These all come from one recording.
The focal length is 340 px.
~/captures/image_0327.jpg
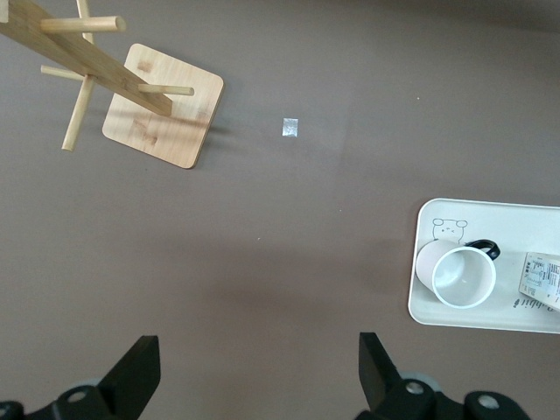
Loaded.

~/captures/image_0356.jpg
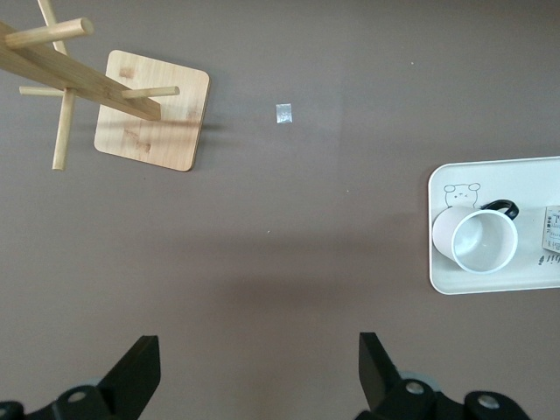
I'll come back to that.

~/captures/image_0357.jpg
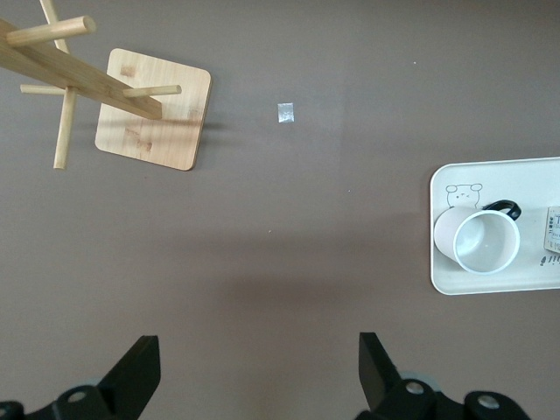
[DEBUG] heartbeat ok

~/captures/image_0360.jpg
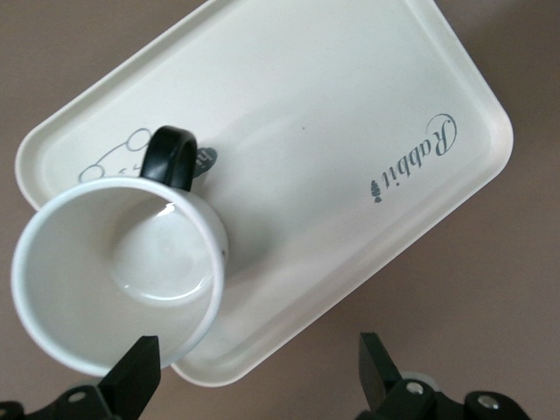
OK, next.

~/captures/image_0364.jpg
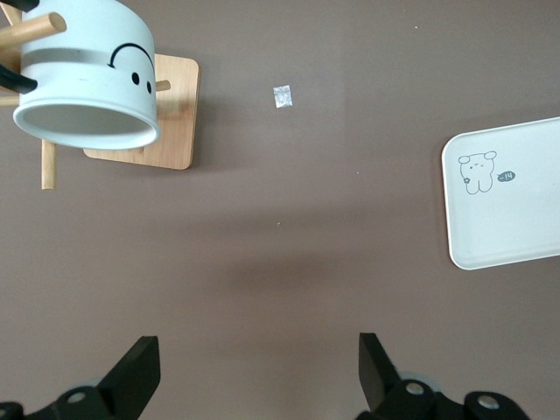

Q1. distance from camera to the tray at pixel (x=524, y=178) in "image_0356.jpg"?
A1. Approx. 55.0 cm.

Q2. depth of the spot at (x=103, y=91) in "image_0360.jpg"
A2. Approx. 23.1 cm.

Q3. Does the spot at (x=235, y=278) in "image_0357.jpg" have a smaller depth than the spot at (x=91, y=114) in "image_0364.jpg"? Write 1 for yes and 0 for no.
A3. 0

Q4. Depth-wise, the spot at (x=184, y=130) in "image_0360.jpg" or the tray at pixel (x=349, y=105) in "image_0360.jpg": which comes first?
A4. The spot at (x=184, y=130) in "image_0360.jpg".

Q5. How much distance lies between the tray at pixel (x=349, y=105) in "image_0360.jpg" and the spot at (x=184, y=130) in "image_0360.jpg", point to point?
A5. Approx. 12.6 cm.

